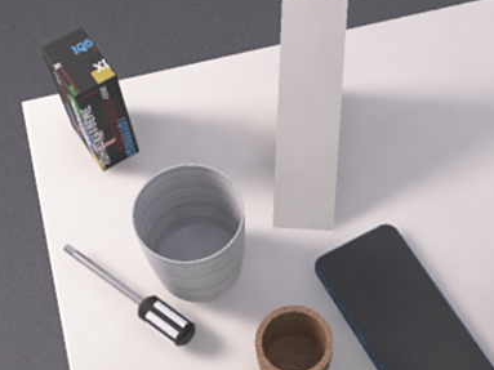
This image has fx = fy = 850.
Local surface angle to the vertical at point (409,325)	90 deg
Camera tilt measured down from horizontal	59 deg
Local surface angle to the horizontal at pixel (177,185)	88 deg
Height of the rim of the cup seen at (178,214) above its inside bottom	76 millimeters
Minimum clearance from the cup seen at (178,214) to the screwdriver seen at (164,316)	8 millimeters
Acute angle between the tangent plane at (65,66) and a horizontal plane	1 deg
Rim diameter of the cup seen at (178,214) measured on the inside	72 millimeters
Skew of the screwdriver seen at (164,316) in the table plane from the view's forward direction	47 deg
